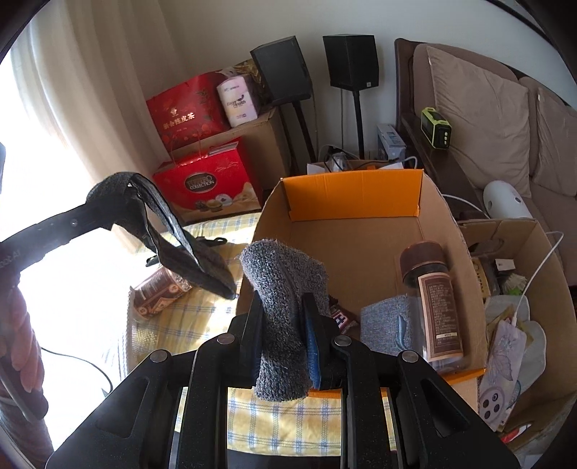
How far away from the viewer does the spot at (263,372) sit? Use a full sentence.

Measured from the camera, the spot at (263,372) is 91mm away.

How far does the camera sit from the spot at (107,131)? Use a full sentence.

The spot at (107,131) sits 387mm from the camera.

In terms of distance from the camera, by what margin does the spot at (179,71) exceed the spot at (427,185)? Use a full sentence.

The range offset of the spot at (179,71) beyond the spot at (427,185) is 385mm.

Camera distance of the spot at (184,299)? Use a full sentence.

Along the camera's viewing axis, the spot at (184,299) is 354mm out.

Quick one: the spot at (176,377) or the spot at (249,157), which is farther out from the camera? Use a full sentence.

Between the spot at (249,157) and the spot at (176,377), the one lying at greater depth is the spot at (249,157).

